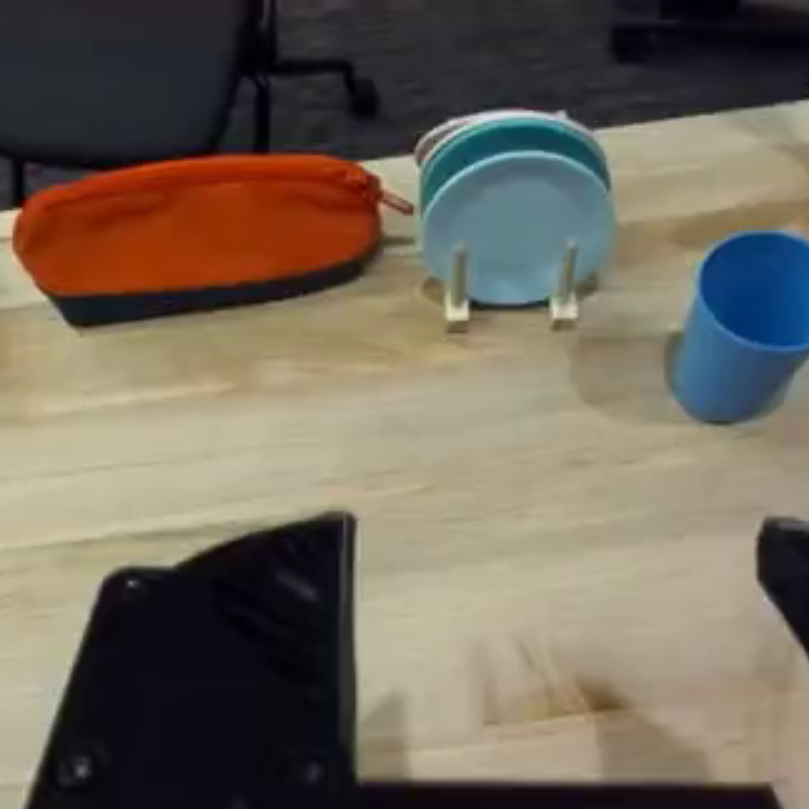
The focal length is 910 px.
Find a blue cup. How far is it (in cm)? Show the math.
Location: (767, 314)
Opposite edges: (696, 285), (801, 367)
Span in the image = sqrt((801 - 696)**2 + (367 - 285)**2) = 133 px
Real span ~ 7.1 cm
Distance from the camera = focal length * real span / span in the image = 910 * 7.1 / 133 = 48.6 cm
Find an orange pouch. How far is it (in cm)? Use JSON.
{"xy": [209, 234], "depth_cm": 57.5}
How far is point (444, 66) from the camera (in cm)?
192.3
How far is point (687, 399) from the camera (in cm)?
55.4
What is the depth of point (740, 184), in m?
0.633
